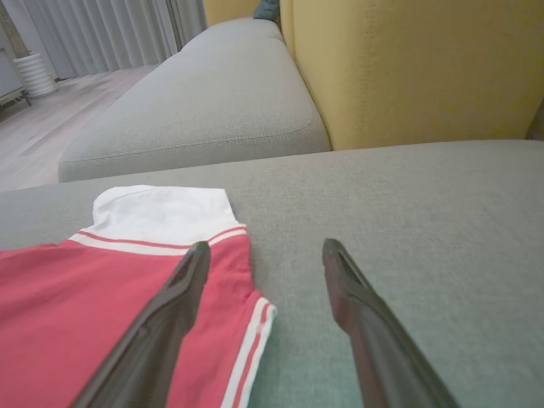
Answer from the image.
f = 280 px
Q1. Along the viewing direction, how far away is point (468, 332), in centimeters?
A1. 15.3cm

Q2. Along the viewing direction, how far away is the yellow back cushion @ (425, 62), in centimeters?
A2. 39.8cm

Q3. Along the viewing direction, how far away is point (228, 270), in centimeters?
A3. 18.3cm

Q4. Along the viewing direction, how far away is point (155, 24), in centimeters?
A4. 315.6cm

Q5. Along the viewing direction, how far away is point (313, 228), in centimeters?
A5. 23.0cm

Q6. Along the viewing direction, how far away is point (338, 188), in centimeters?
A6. 27.8cm

